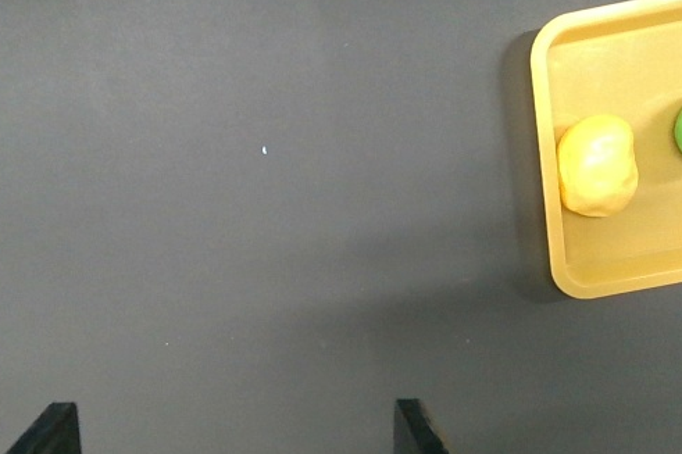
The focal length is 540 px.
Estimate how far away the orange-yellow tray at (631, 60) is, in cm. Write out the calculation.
Physical span ≈ 26.4 cm
Edge pixels: (619, 3), (646, 288)
Span in pixels = √((646 − 619)² + (288 − 3)²) = 286 px
Depth = focal length × physical span ÷ span in pixels = 540 × 26.4 ÷ 286 = 49.8 cm
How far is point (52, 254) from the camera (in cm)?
53.5
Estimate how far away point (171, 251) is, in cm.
53.5
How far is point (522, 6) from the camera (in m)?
0.492
